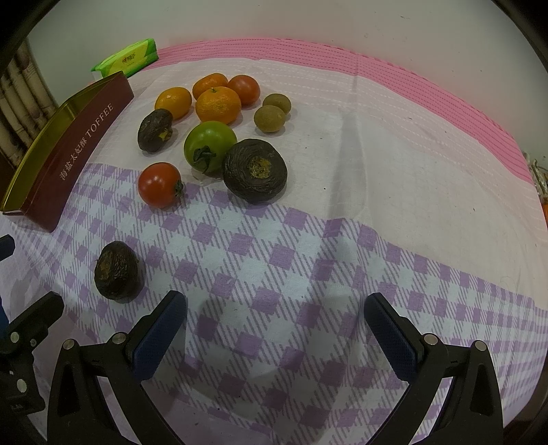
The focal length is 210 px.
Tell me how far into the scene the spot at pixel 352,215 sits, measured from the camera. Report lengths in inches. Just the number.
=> 4.9
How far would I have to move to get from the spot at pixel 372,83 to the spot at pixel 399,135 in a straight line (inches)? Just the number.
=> 4.6
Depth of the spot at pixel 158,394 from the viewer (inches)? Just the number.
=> 3.3
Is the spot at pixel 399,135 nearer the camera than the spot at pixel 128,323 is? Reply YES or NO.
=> NO
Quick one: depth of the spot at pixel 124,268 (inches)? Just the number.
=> 3.8
